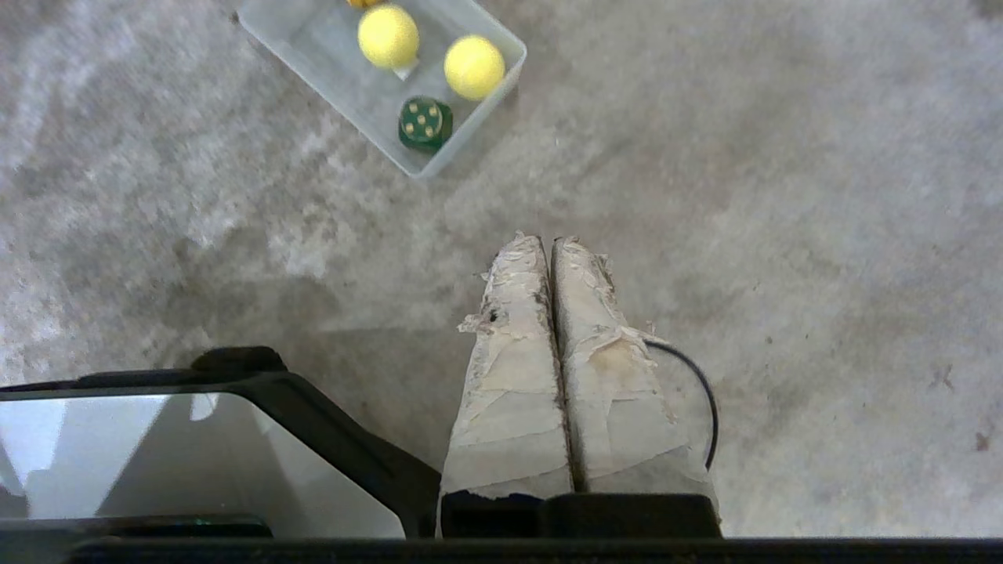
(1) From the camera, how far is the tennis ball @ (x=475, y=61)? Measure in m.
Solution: 0.535 meters
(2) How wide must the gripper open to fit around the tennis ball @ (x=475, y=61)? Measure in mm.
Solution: 63 millimeters
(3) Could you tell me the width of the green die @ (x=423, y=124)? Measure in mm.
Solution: 57 millimeters
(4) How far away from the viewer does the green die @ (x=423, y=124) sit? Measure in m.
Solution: 0.547 meters
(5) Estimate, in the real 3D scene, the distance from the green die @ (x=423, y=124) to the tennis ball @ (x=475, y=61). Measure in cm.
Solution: 8.6 centimeters
